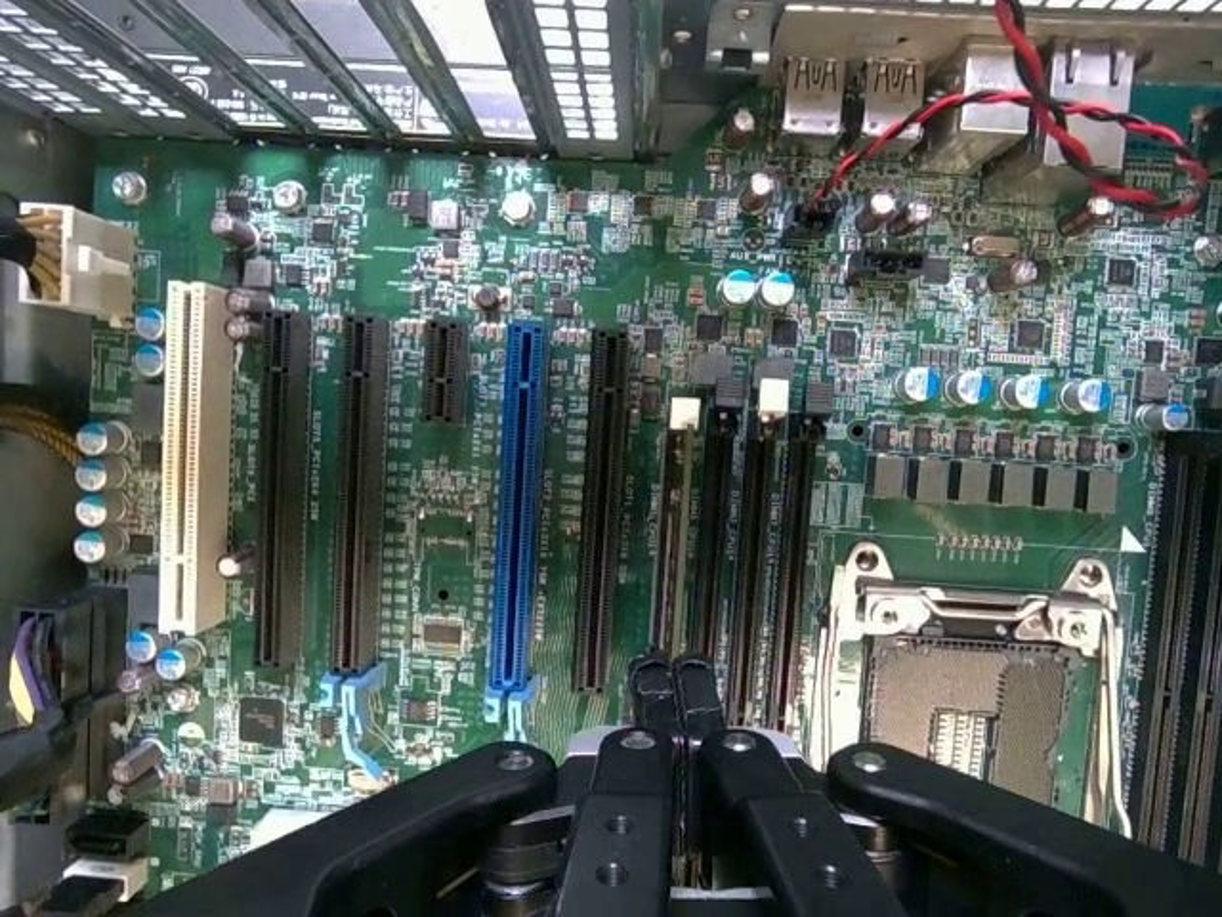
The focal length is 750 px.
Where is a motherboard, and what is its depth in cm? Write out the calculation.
Position in the image: (472, 428)
Endpoints: (88, 515), (1159, 447)
Apparent size = √((1159 − 88)² + (515 − 447)²) = 1073 px
Real size ≈ 26.9 cm
Distance from the camera = focal length × real size ÷ apparent size = 750 × 26.9 ÷ 1073 = 18.8 cm
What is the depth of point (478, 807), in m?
0.09
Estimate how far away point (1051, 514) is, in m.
0.19
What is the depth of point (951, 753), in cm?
19.1
